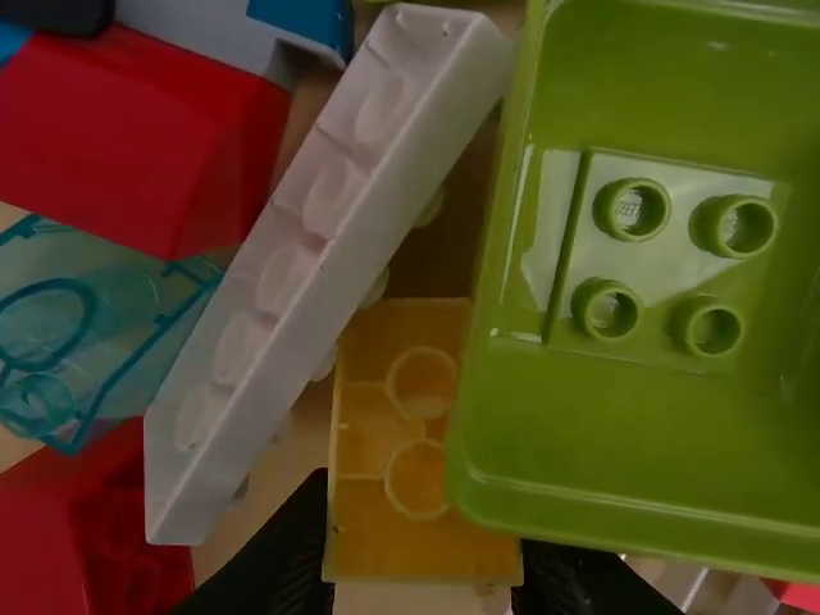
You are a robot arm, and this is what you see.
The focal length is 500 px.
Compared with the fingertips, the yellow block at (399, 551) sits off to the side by 0.4 cm to the left.
